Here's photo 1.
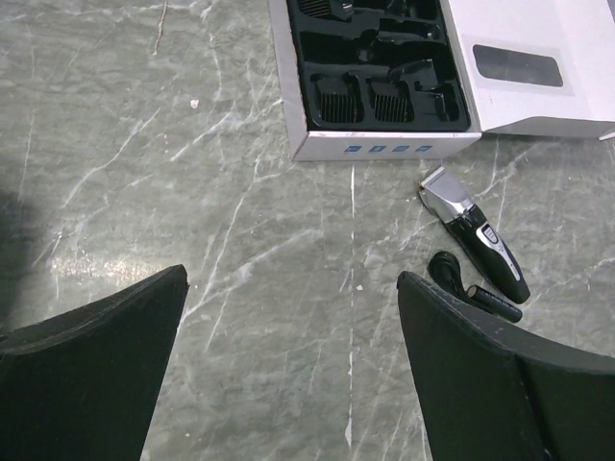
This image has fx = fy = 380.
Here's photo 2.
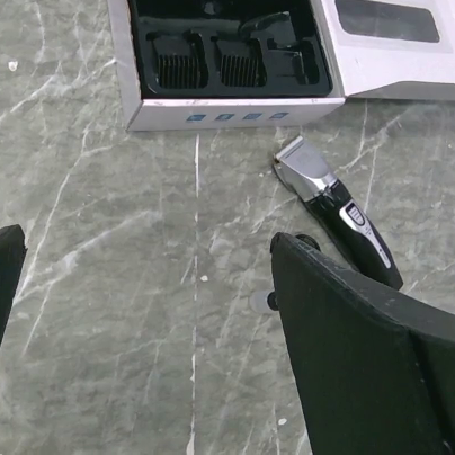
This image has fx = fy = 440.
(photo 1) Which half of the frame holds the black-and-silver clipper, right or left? right
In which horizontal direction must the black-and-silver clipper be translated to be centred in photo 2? left
